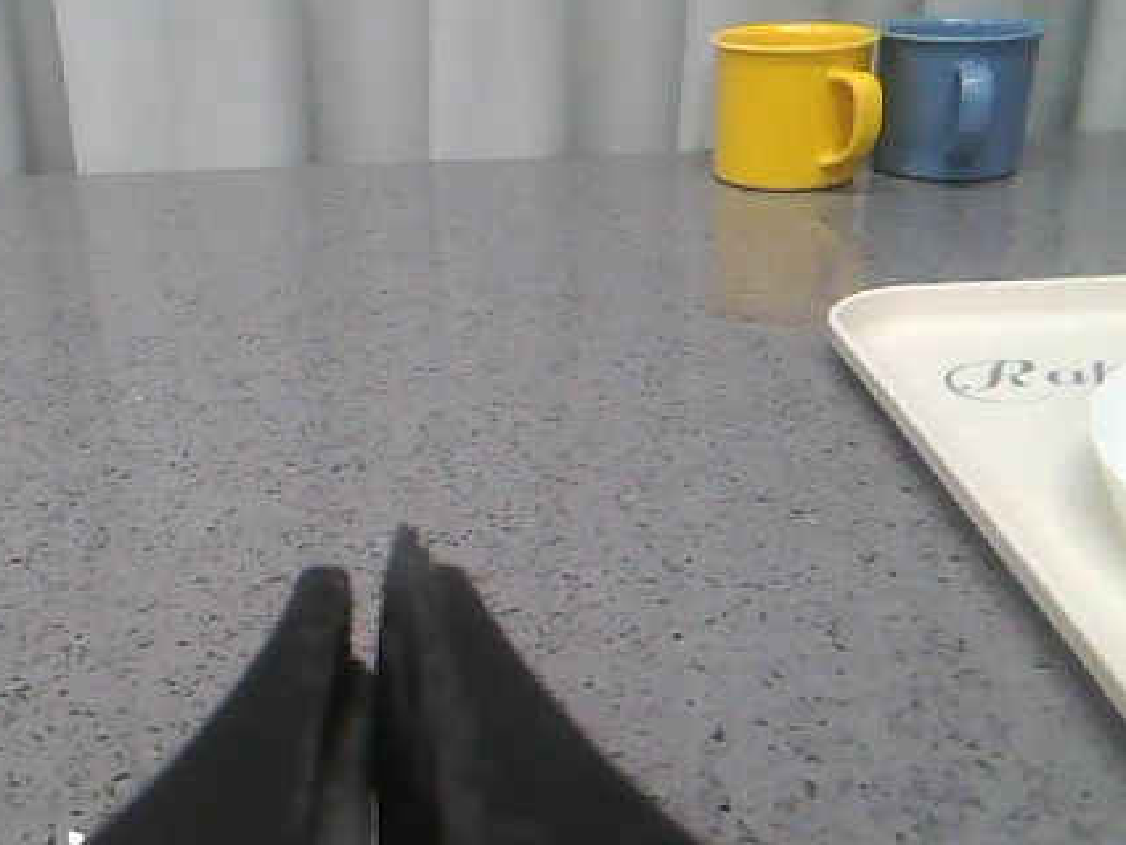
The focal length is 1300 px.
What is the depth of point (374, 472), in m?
0.36
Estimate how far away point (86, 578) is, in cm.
31.5
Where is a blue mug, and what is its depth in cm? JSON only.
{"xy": [955, 75], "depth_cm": 58.8}
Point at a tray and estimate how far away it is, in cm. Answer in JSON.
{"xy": [989, 369], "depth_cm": 39.7}
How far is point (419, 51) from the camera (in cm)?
70.3
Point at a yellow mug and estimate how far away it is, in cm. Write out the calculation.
Location: (796, 83)
Edges: (720, 107), (882, 104)
Apparent span = √((882 - 720)² + (107 - 104)²) = 162 px
True span ≈ 7.4 cm
Distance = focal length · true span / apparent span = 1300 · 7.4 / 162 = 59.4 cm
